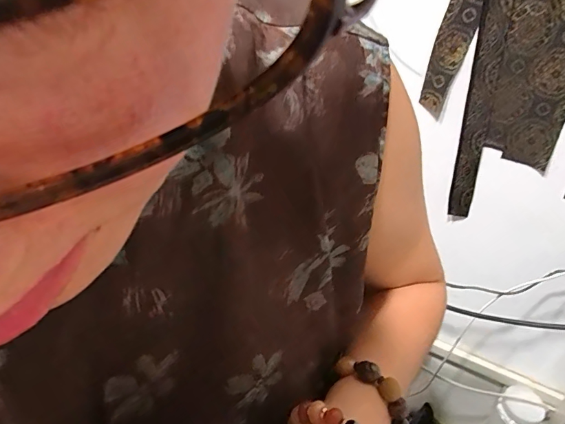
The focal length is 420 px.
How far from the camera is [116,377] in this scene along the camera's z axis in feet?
0.68

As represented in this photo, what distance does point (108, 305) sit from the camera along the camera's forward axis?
0.19m

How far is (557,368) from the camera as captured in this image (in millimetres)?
677

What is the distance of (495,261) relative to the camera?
63.5 cm

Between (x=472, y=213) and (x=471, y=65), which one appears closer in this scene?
(x=471, y=65)

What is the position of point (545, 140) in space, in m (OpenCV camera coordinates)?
(0.370, -0.100, 0.536)

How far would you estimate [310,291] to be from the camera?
247 millimetres

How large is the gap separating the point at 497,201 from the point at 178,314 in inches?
21.67

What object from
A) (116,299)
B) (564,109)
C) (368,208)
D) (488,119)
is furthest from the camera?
(488,119)

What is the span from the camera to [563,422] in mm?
693

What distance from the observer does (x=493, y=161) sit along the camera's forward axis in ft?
1.92

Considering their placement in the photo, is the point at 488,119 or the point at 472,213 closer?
the point at 488,119

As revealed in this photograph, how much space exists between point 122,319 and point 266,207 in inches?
3.21

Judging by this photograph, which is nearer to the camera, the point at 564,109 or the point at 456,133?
the point at 564,109

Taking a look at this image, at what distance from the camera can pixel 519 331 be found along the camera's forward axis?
2.261 ft

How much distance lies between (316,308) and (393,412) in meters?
0.09

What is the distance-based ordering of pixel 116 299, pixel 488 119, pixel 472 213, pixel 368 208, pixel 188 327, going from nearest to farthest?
pixel 116 299 < pixel 188 327 < pixel 368 208 < pixel 488 119 < pixel 472 213

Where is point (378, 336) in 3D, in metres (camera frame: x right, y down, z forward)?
(0.075, 0.096, 0.316)

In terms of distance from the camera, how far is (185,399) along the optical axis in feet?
0.75

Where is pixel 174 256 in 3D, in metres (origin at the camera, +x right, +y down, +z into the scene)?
(-0.047, 0.020, 0.201)

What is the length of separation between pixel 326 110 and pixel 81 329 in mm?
153

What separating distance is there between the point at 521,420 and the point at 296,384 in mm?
632

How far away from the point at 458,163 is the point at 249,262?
1.623 feet
